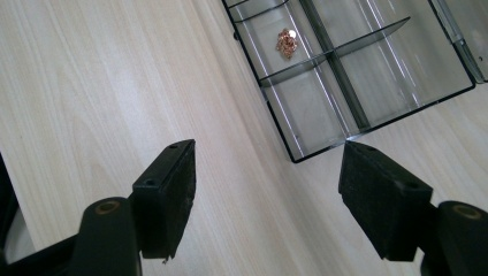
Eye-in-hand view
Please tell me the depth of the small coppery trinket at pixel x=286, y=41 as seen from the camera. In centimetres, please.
About 20.3 centimetres

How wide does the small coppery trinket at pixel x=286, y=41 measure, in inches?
About 0.6 inches

